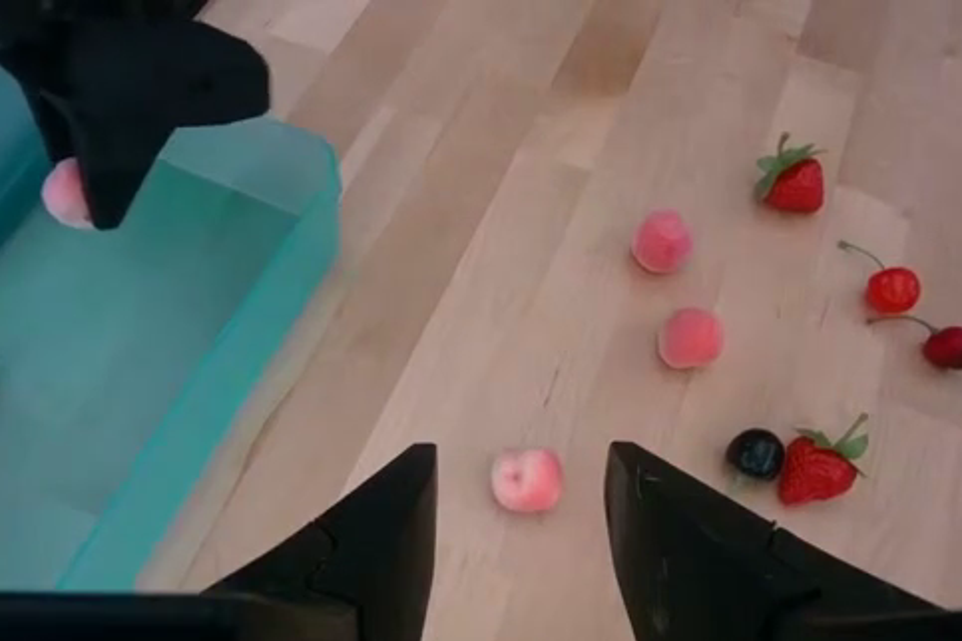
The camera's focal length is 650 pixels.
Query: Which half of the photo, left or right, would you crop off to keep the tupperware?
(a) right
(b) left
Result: a
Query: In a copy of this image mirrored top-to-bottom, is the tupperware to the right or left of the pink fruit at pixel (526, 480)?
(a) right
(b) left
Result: b
